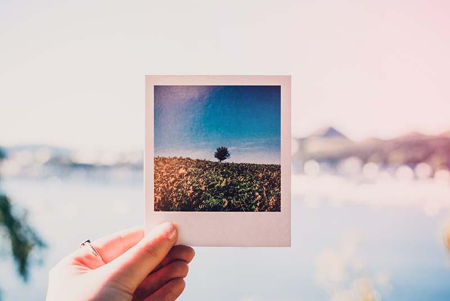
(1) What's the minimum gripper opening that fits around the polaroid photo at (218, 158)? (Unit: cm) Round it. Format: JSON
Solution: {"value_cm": 9}
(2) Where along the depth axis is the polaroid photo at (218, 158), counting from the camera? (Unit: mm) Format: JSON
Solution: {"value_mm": 400}
